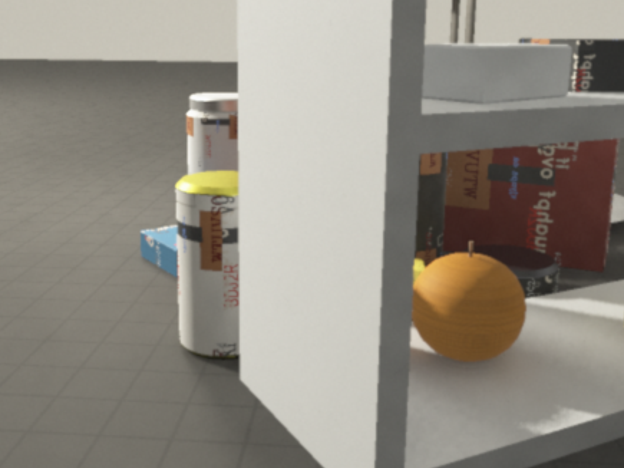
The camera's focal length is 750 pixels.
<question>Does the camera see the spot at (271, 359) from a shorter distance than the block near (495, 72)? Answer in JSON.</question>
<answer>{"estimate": false}</answer>
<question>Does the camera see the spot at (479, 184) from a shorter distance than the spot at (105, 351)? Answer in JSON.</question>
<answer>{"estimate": false}</answer>
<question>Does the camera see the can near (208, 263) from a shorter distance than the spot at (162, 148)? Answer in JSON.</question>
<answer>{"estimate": true}</answer>
